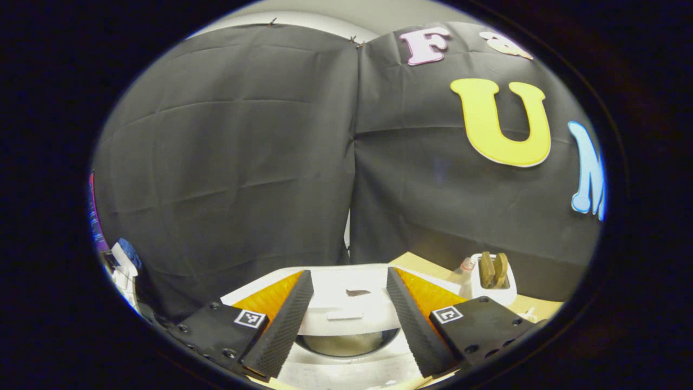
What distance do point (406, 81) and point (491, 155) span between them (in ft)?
1.287

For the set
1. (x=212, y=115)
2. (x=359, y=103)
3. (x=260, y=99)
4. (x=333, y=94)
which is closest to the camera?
(x=212, y=115)

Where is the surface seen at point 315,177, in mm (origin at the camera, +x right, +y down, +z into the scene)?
(-107, -82, 593)

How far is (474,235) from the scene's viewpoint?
37.6 cm

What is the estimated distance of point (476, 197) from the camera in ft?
1.187

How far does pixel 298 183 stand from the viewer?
571mm

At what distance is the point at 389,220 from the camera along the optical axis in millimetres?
629

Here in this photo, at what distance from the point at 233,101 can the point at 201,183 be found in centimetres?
31.6

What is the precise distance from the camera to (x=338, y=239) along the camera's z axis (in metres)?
0.689

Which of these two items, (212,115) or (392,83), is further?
(392,83)

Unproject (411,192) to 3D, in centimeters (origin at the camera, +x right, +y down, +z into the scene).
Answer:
(20.9, -2.0, 52.9)

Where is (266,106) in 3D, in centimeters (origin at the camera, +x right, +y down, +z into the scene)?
(-26.3, -34.2, 45.4)

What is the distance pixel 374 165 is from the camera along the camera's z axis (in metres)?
0.628

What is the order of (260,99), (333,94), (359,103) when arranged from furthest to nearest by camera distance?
(359,103), (333,94), (260,99)

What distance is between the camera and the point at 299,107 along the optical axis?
0.506 meters

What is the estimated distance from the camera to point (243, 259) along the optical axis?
52.2 cm

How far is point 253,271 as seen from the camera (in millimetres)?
547

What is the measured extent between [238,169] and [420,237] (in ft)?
2.110

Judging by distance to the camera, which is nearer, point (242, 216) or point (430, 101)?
point (430, 101)

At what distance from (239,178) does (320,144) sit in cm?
30.3

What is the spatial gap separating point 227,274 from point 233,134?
57.5 cm

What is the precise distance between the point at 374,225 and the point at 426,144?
41.1 centimetres

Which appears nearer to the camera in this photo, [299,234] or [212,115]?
[212,115]
